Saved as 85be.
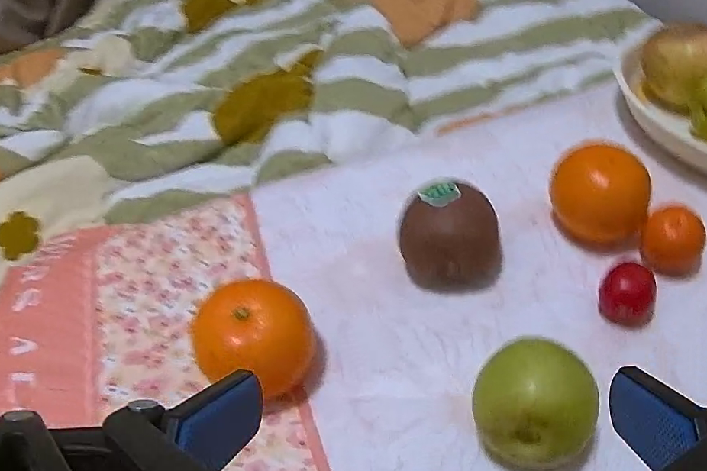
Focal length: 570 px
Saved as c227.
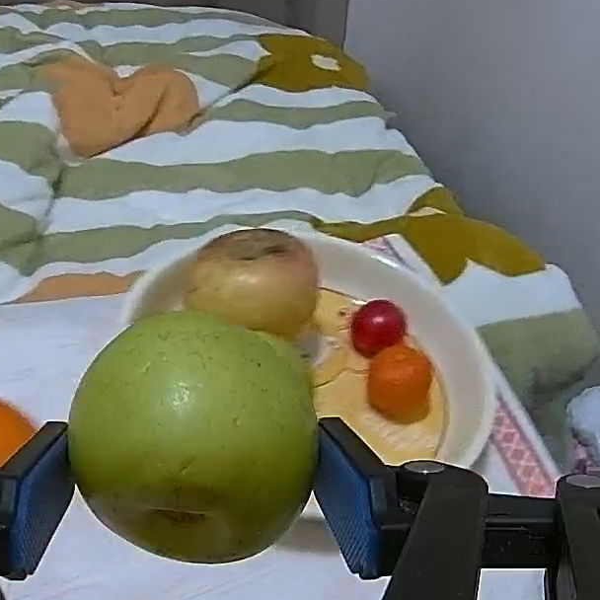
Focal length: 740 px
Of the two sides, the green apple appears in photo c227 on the left.
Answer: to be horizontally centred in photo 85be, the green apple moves left.
